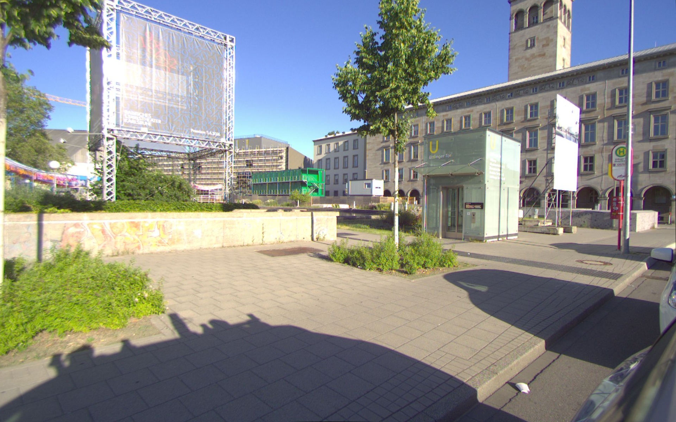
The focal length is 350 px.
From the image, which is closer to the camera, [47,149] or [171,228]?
[171,228]

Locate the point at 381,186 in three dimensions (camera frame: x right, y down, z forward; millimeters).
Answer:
(8770, -3526, 64033)

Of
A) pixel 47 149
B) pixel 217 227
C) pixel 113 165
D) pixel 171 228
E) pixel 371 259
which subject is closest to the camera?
pixel 371 259

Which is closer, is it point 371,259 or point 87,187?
point 371,259

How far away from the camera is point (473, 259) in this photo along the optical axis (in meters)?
8.81

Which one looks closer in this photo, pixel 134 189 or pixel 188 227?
pixel 188 227

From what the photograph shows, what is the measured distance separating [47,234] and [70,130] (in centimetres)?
828

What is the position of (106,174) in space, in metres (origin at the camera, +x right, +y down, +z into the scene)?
(-8.63, -1.17, 13.30)

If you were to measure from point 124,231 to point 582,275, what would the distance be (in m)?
9.87

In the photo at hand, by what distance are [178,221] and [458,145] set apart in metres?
10.8

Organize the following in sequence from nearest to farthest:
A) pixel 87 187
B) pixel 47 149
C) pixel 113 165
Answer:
pixel 113 165 < pixel 87 187 < pixel 47 149

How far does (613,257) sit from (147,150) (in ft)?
66.5

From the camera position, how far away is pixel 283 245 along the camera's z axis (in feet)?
32.5

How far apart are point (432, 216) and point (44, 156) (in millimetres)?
70545

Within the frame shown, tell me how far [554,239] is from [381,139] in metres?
62.7

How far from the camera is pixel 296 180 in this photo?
254 ft

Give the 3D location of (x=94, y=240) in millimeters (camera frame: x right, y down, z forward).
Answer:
(-5144, 701, 7535)

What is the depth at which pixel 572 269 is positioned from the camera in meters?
7.74

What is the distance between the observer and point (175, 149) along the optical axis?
19.7 meters

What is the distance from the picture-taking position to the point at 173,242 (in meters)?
8.60

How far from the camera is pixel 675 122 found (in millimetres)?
41432

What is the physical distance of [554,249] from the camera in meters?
11.2

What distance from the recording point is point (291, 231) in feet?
35.9
